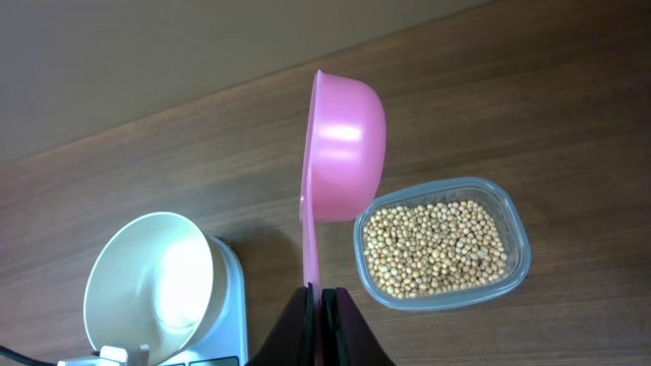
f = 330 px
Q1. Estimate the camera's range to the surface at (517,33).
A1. 46.5 cm

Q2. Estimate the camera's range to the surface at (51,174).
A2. 62.6 cm

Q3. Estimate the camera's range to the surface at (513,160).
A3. 40.2 cm

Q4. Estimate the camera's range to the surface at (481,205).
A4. 35.8 cm

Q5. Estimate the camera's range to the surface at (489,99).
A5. 44.0 cm

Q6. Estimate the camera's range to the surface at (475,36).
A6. 48.2 cm

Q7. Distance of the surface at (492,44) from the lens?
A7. 46.9 cm

